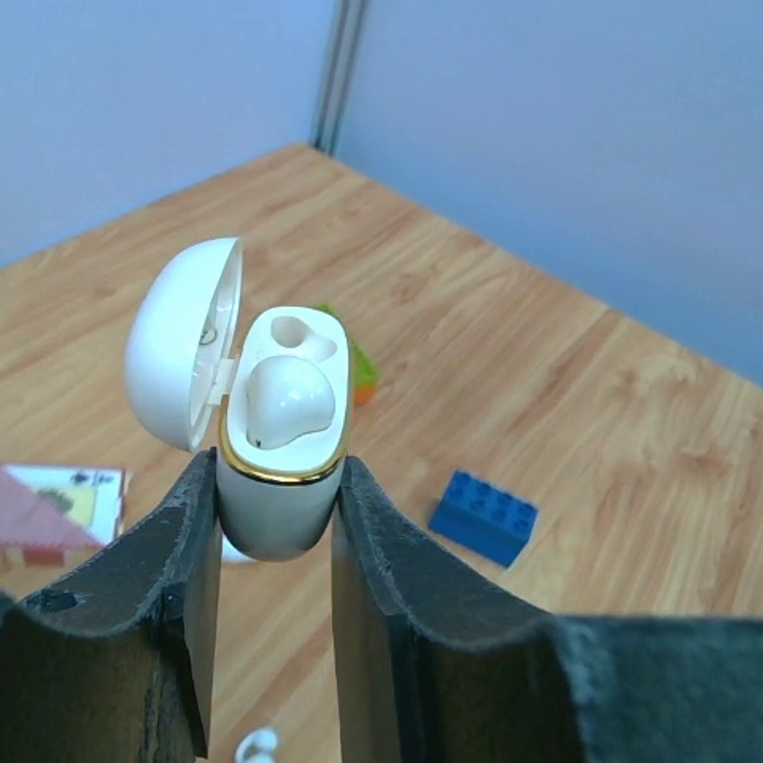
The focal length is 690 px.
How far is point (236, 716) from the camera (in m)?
0.393
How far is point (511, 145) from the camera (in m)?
0.788
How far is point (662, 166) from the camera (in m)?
0.699
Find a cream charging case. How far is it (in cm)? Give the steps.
Location: (277, 390)
Edges: (162, 270), (334, 497)
Span in the image = √((334 - 162)² + (497 - 270)²) = 285 px
True span ≈ 4.9 cm
Distance from the camera = focal length · true span / span in the image = 690 · 4.9 / 285 = 11.9 cm
